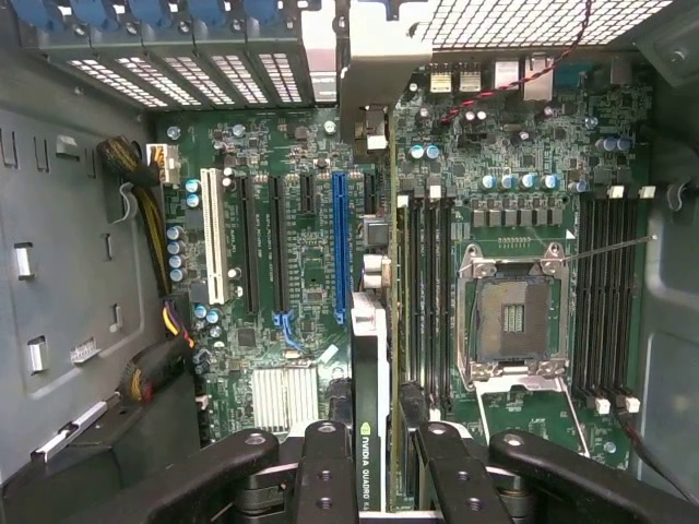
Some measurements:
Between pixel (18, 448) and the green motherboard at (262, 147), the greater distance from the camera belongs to the green motherboard at (262, 147).
